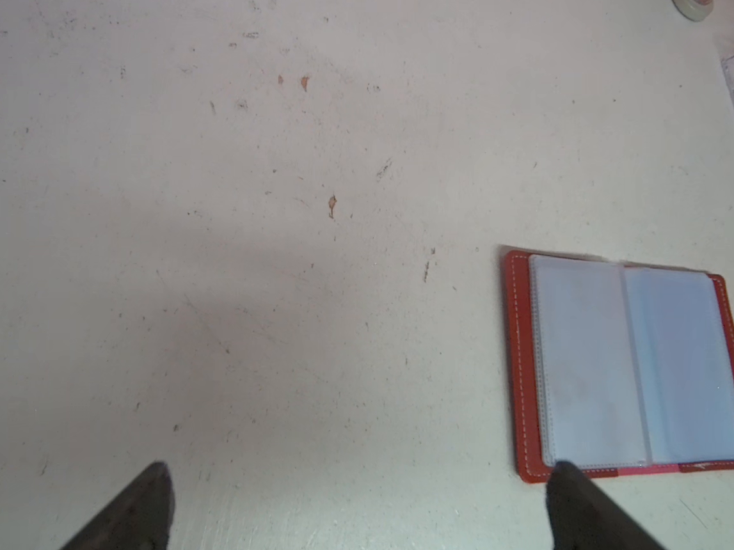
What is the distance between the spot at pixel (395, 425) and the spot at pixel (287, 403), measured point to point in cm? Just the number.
5

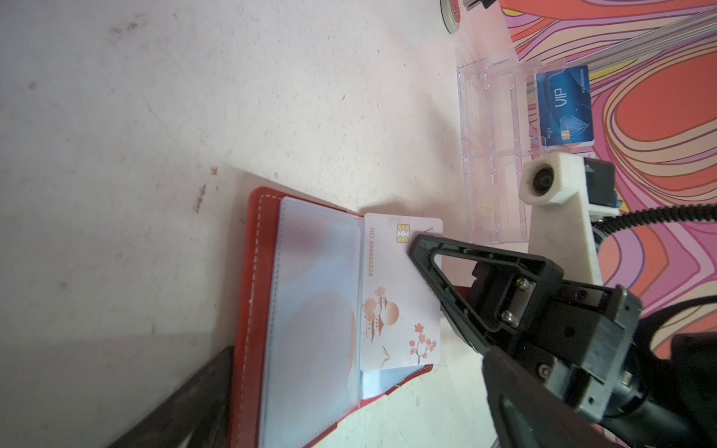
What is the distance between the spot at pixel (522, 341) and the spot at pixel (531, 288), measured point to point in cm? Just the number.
3

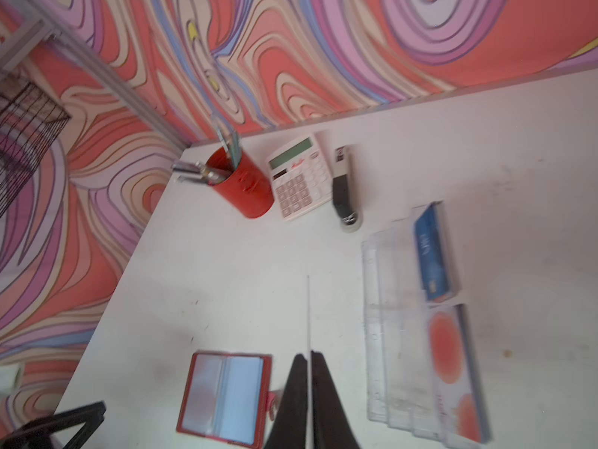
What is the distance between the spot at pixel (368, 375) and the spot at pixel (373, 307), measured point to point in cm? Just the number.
8

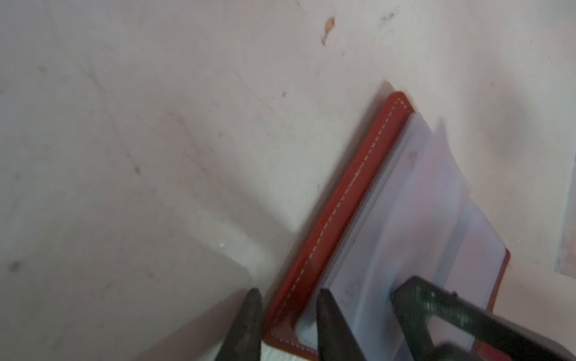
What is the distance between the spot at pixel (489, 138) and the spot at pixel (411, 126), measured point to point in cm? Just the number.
9

